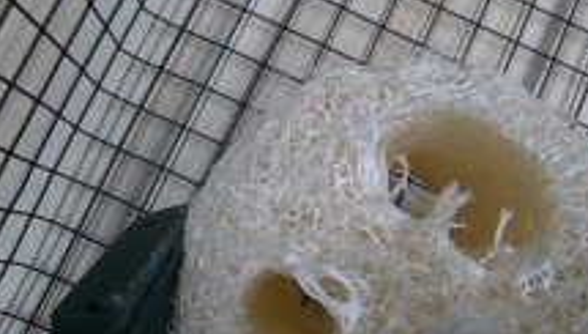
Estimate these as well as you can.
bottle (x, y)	Bottle not visible
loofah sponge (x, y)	(406, 291)
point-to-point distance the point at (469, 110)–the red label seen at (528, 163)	Red label not found
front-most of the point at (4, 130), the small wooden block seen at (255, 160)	No small wooden block in this image
